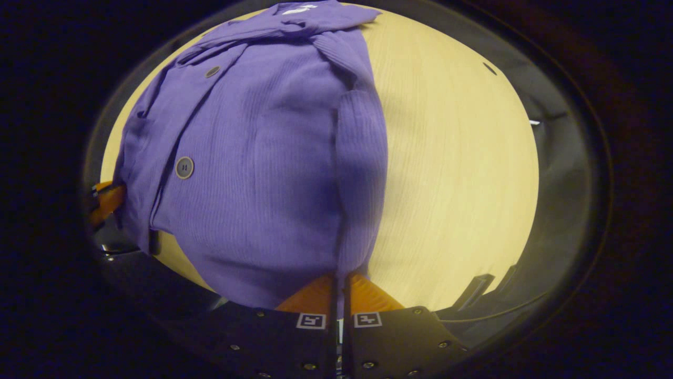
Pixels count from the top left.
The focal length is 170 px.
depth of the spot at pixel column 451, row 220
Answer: 15.7 centimetres
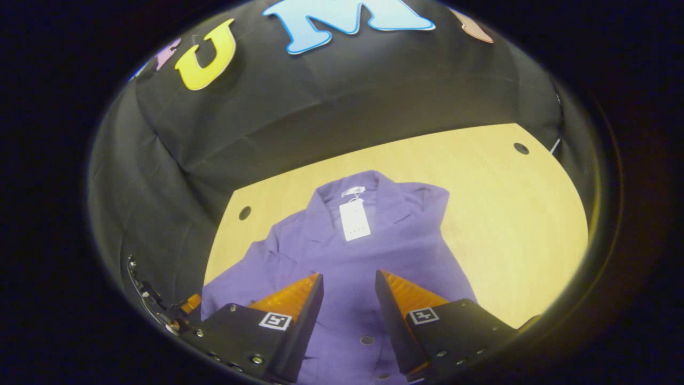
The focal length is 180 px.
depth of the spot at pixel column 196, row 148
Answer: 56.9 centimetres
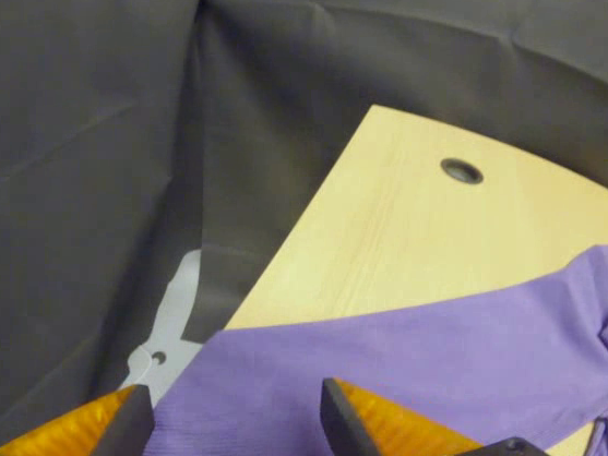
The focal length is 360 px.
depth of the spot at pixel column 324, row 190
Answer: 36.6 centimetres
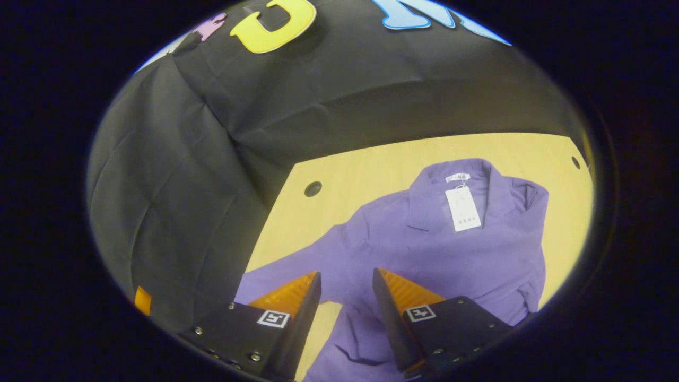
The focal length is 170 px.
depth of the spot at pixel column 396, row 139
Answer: 50.5 centimetres
